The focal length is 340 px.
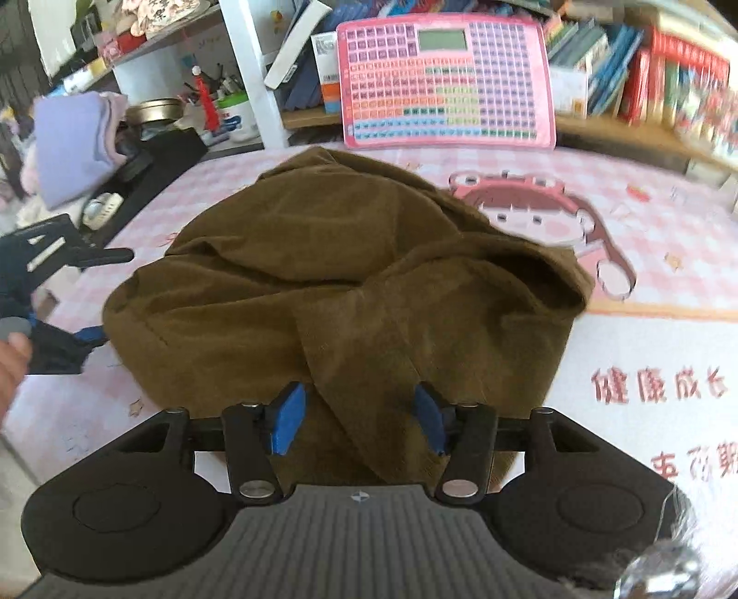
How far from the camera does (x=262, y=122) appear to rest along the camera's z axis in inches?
20.61

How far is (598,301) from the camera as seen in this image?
0.733 feet

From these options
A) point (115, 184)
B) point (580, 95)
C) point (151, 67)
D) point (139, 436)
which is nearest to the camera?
point (139, 436)

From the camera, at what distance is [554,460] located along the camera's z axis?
0.192 feet

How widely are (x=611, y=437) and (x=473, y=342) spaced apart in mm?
112

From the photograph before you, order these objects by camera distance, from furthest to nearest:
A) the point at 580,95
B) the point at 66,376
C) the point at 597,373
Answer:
the point at 580,95, the point at 66,376, the point at 597,373

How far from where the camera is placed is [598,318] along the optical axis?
21.4cm

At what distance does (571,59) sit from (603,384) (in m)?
0.514

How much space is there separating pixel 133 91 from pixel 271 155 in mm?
498

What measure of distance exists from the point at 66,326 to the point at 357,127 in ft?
1.618

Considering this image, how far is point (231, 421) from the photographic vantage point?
0.084m

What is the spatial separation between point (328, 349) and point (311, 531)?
12.3 cm

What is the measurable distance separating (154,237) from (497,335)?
0.450 metres

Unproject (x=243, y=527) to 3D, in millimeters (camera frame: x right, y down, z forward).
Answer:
(-18, 36, 45)

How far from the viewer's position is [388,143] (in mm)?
462

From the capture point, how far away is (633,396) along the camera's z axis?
16.7 centimetres

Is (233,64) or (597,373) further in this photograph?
(233,64)

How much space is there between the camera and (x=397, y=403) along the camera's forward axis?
15.2 centimetres

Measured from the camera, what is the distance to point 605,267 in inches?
9.66

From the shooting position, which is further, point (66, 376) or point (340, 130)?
point (340, 130)

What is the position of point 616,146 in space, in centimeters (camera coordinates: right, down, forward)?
(42.0, -25.9, 39.2)

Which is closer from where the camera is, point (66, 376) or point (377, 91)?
point (66, 376)

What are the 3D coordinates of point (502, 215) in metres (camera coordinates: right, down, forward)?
(0.146, -0.091, 0.315)
